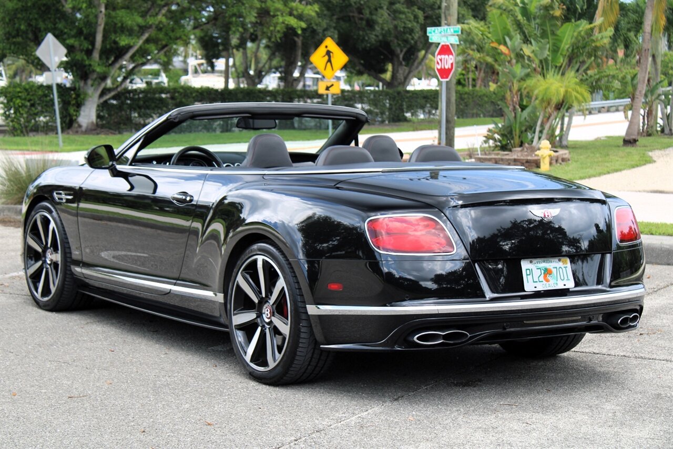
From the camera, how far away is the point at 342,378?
197 inches

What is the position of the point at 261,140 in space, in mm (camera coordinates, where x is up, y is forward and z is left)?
(489, 5562, 440)

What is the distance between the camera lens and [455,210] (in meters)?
4.43

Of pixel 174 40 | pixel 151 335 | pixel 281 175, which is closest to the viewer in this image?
pixel 281 175

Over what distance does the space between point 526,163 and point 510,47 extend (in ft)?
11.2

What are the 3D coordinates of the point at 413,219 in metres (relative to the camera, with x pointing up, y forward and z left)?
(0.02, 4.38, -0.35)

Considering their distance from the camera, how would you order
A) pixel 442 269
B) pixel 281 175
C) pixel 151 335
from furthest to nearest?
pixel 151 335 → pixel 281 175 → pixel 442 269

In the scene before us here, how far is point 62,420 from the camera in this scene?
4.28 meters

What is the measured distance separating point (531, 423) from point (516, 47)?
18658mm

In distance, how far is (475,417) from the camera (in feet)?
14.1

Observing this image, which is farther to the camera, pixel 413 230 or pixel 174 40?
pixel 174 40

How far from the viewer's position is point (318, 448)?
3857 millimetres

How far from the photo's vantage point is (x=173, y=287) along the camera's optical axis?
5516 millimetres

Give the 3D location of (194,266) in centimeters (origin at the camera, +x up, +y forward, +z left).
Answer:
(-24, 536, 80)

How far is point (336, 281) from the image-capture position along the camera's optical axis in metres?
4.44

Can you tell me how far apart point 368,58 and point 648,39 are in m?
27.0

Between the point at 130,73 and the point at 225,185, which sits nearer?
the point at 225,185

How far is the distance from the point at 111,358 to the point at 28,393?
0.79 metres

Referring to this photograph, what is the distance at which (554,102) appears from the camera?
66.7 ft

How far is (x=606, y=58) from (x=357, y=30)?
553 inches

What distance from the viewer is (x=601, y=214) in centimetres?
476

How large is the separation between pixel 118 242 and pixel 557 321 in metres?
2.88

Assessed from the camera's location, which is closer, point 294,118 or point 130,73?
point 294,118
